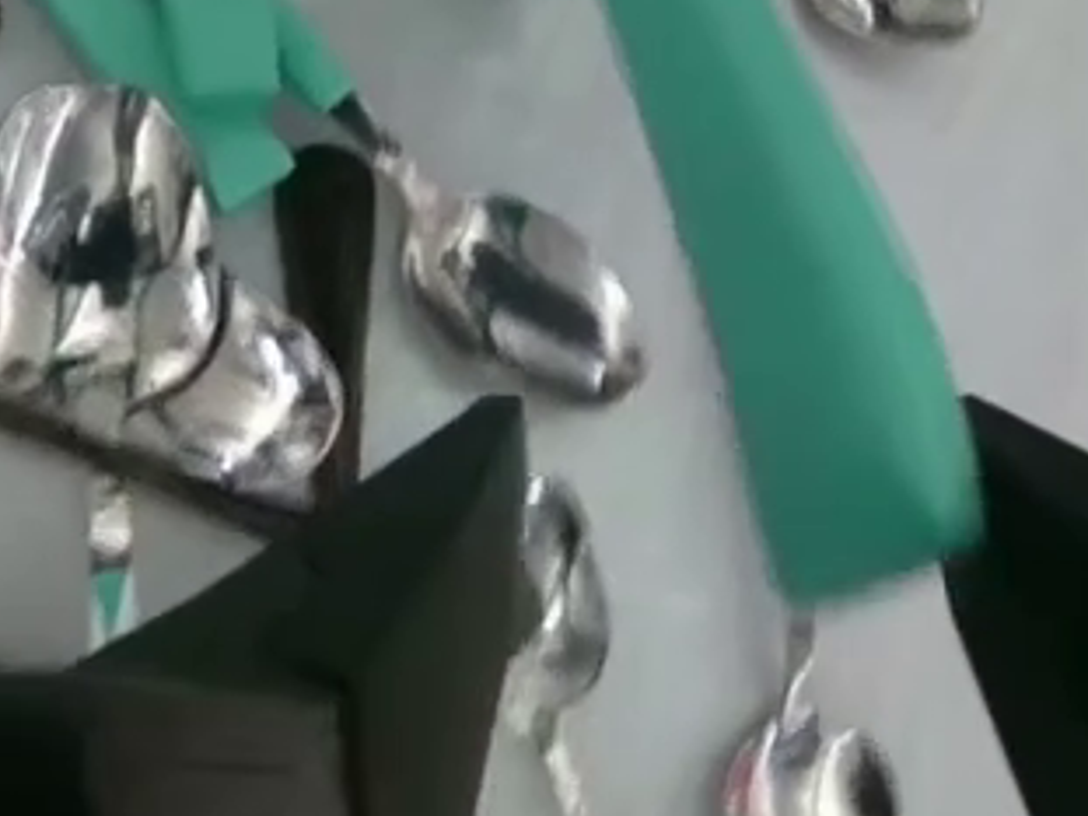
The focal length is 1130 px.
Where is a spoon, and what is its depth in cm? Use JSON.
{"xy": [557, 663], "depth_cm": 21.6}
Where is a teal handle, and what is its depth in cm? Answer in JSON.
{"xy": [830, 344], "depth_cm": 8.8}
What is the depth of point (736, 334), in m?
0.094
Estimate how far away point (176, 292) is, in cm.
19.7
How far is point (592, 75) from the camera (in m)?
0.268
